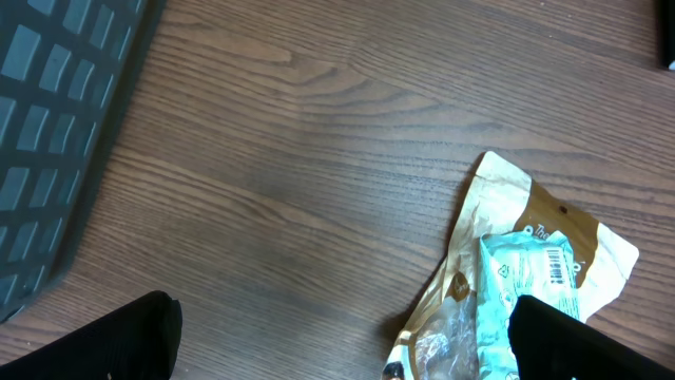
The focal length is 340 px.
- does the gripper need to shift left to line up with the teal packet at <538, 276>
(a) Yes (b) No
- b
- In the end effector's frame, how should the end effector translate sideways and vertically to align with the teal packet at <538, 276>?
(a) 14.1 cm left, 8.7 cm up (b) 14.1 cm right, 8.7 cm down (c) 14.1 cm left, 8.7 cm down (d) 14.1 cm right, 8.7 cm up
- b
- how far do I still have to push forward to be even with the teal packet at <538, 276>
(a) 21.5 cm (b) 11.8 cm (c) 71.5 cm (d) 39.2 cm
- b
